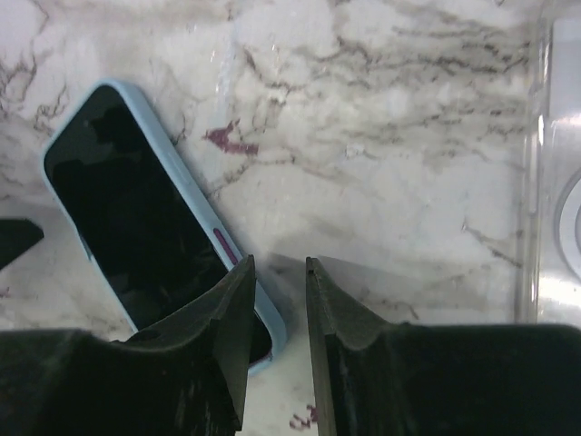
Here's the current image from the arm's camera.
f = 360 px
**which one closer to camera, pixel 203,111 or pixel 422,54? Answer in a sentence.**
Of pixel 422,54 and pixel 203,111, the one nearer the lens is pixel 422,54.

